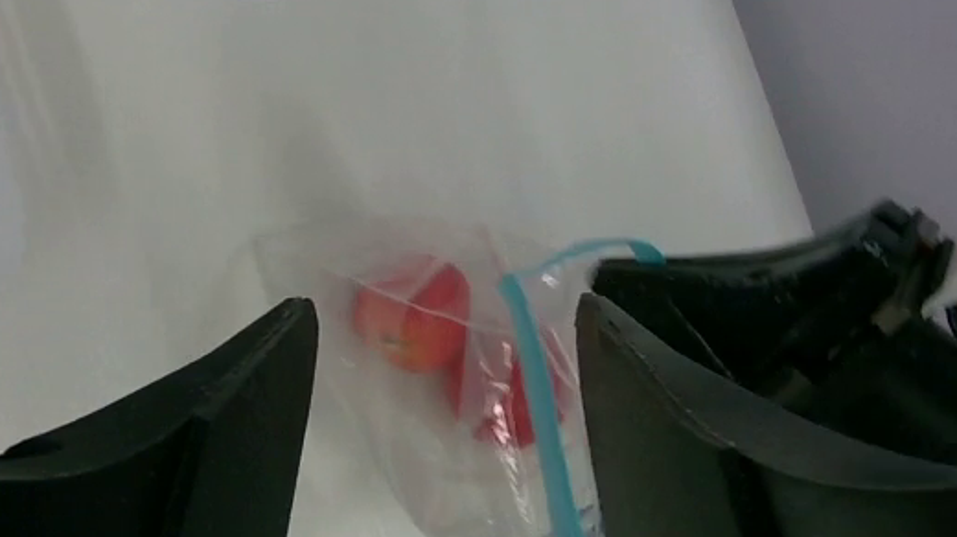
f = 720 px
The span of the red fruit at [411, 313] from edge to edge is 7.2 centimeters.
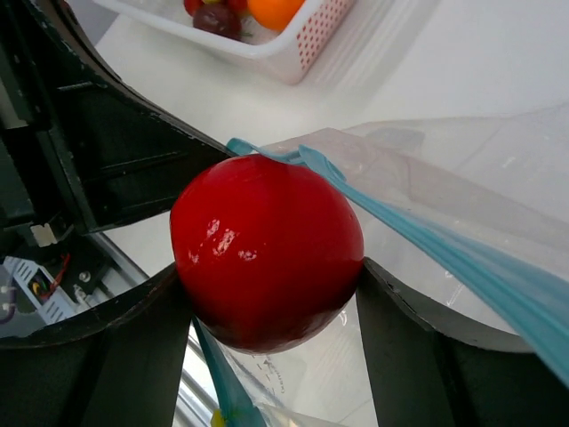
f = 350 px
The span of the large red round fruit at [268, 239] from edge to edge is 6.5 centimeters.
